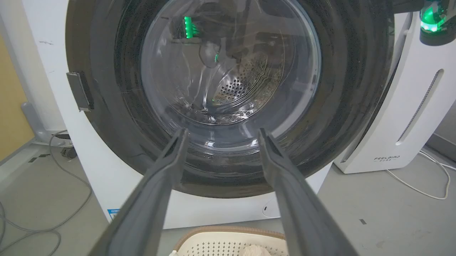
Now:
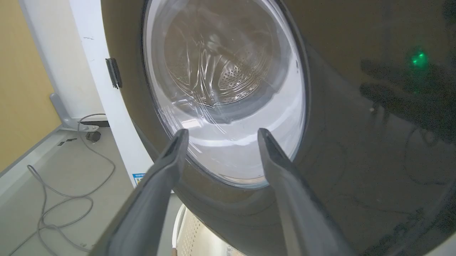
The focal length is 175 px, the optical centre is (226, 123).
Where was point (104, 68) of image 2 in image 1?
[66, 84]
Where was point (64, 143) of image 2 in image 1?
[36, 159]
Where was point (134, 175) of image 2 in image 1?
[109, 210]
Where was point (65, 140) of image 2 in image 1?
[38, 156]
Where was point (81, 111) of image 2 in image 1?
[58, 123]
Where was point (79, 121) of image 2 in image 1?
[55, 134]
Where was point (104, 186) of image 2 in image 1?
[76, 217]
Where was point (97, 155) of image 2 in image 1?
[72, 176]
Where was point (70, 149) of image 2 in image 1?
[40, 167]
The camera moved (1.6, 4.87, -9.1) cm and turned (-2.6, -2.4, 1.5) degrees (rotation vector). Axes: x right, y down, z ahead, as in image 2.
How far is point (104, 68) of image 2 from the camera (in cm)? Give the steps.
In image 1: (66, 84)
Lens distortion: too large to triangulate
Depth by eye ≈ 37.7 cm
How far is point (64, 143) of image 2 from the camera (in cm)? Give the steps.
In image 1: (36, 159)
Lens distortion: too large to triangulate
Depth by eye ≈ 92.0 cm
